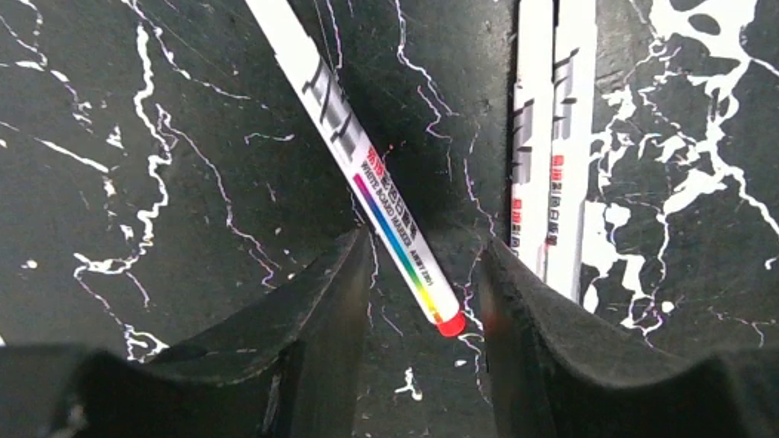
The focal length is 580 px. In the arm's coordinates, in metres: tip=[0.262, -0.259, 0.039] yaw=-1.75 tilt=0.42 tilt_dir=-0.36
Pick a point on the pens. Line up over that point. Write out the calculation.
Pens: at (329, 113)
Where the gripper would land: (417, 201)
Gap right in the image ≈ -0.022 m
Gap up in the image ≈ 0.032 m
Image right, in the arm's axes = (cos(yaw), sin(yaw)) = (cos(-1.75), sin(-1.75)) = (-0.178, -0.984)
Image up, in the arm's axes = (-sin(yaw), cos(yaw)) = (0.984, -0.178)
Move = gap right · image right + gap up · image up = -0.022 · (-0.178, -0.984) + 0.032 · (0.984, -0.178) = (0.035, 0.016) m
Target = tip + move = (0.262, -0.259) + (0.035, 0.016) = (0.297, -0.243) m
Distance to move = √(0.035² + 0.016²) = 0.038 m
Lined up before the move (within 0.02 m)? 0.038 ≥ 0.02, so no
